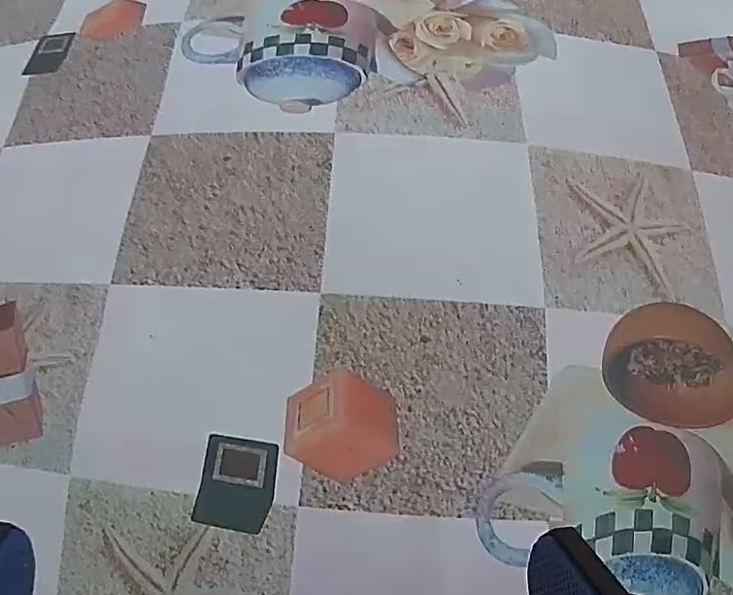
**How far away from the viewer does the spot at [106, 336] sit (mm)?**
About 171 mm from the camera.

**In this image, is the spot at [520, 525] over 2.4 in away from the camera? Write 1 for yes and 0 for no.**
1

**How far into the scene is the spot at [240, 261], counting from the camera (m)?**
It's about 0.182 m away.

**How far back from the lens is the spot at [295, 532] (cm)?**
The depth is 14.7 cm.

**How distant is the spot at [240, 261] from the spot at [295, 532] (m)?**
I get 0.083 m.

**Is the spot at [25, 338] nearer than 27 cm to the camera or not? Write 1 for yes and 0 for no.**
1

